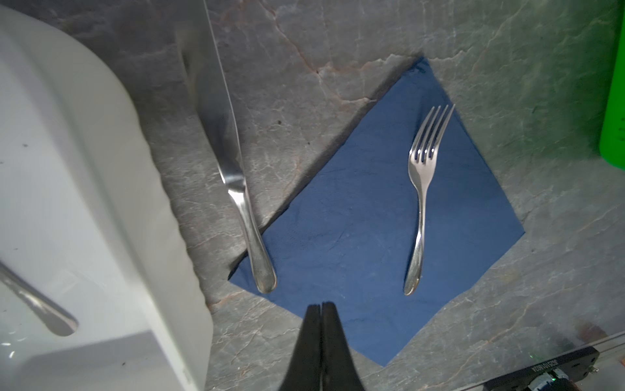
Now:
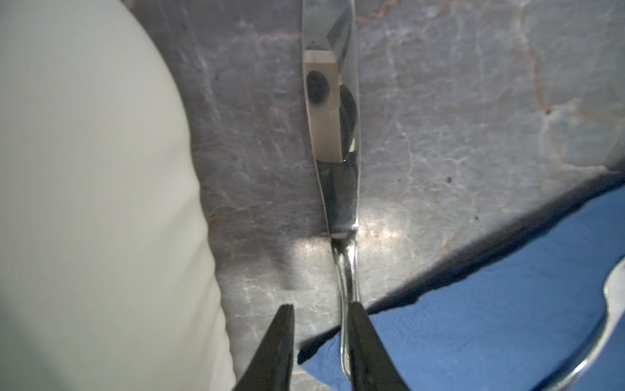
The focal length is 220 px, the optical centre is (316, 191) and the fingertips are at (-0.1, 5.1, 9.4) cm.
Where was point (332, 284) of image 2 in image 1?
[234, 211]
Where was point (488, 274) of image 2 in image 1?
[323, 177]
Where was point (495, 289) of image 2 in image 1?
[337, 189]
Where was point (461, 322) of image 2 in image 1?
[327, 219]
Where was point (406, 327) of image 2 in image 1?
[295, 233]
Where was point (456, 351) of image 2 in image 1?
[337, 244]
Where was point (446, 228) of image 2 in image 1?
[292, 154]
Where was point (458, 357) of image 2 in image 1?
[340, 249]
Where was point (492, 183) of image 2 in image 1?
[306, 119]
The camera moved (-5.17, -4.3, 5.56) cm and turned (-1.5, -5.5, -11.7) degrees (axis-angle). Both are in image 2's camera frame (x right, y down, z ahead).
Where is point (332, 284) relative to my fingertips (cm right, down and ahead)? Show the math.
Same point in image 1: (234, 211)
Lens distortion: small
Corrected for the turn = (234, 211) rotated by (1.5, 5.5, 11.7) degrees = (256, 190)
Shift in y = 190 - 284 = -94 px
Pixels from centre = 190 - 191 = -1 px
Depth = (focal length * move down - pixels from centre * move ahead) / shift = (220 * (-4.3) - (-1) * 5.56) / (-94) = (-946 - (-5.56)) / (-94) = -940.44 / (-94) = 10.0 cm
Right of the camera: about 0.8 cm
Down from the camera: about 4.0 cm
Offset = (right, down, depth) - fingertips = (0.8, 4.0, 10.0) - (-0.1, 5.1, 9.4) = (0.9, -1.1, 0.6) cm
Between the fingers? maybe
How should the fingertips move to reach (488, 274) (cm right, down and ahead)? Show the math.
Same point in image 1: (323, 177)
Lens distortion: small
Corrected for the turn = (323, 177) rotated by (1.5, 5.5, 11.7) degrees = (347, 175)
Shift in x = 347 - 488 = -141 px
Pixels from centre = 347 - 316 = 31 px
Depth = (focal length * move right - pixels from centre * move ahead) / shift = (220 * (-5.17) - 31 * 5.56) / (-141) = (-1137.4 - 172.36) / (-141) = -1309.76 / (-141) = 9.3 cm
Right of the camera: about 7.3 cm
Down from the camera: about 3.3 cm
Offset = (right, down, depth) - fingertips = (7.3, 3.3, 9.3) - (-0.1, 5.1, 9.4) = (7.4, -1.8, -0.1) cm
Between the fingers? no
